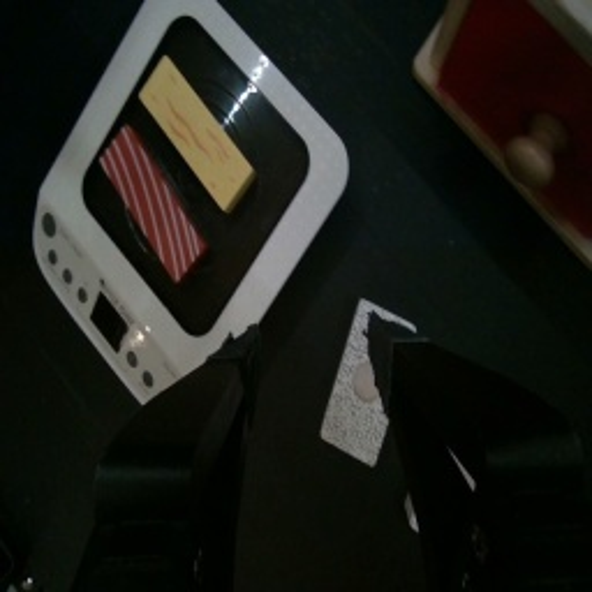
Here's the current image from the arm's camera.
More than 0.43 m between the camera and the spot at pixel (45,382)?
No.

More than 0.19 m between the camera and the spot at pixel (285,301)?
Yes.

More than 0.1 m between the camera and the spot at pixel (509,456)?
No.

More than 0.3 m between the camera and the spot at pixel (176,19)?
No.

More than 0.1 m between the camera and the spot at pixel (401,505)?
Yes.

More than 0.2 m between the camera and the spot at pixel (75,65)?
Yes.

